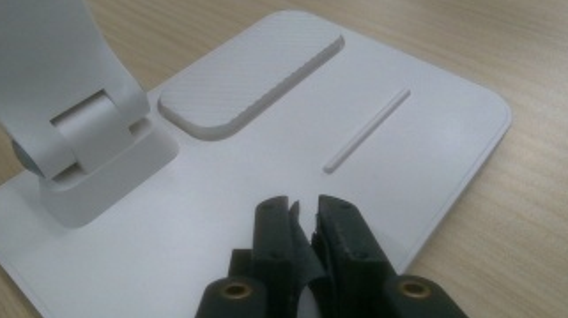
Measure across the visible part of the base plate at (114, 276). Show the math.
Real size ≈ 17.9 cm
Opposite edges: (33, 302), (494, 93)
Apparent size = √((494 - 33)² + (302 - 93)²) = 506 px
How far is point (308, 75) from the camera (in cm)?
16.3
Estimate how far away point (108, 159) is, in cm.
12.0
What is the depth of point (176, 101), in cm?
15.1
